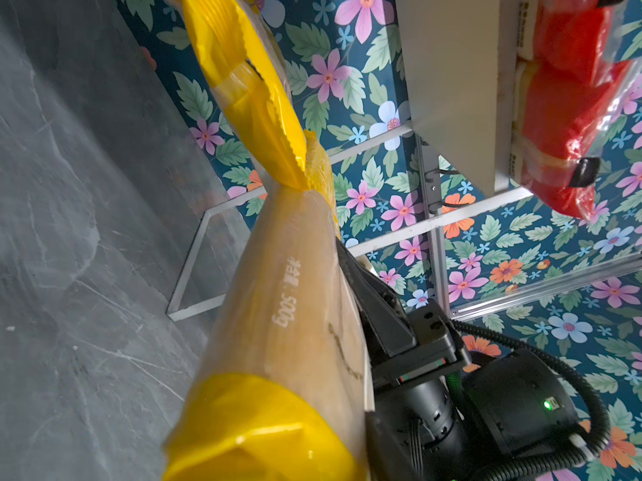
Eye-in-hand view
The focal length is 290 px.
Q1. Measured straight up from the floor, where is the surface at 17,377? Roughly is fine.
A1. Its height is 0 mm.

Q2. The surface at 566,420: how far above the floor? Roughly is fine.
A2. Its height is 305 mm.

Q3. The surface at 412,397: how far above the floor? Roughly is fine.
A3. It's 210 mm up.

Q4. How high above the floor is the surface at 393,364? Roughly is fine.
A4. It's 205 mm up.

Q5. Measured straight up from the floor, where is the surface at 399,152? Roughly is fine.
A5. Its height is 342 mm.

